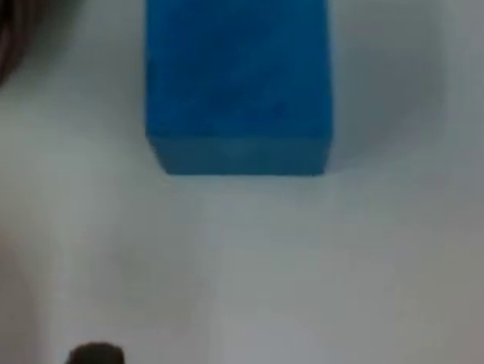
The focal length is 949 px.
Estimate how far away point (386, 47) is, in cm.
29.9
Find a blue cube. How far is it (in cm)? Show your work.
Pixel: (235, 66)
Edges: (146, 68), (331, 68)
Size in pixels = 331 - 146 = 185 px
Actual size ≈ 4.9 cm
Distance = focal length × actual size / size in pixels = 949 × 4.9 / 185 = 25.1 cm
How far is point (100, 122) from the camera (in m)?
0.30
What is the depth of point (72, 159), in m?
0.30
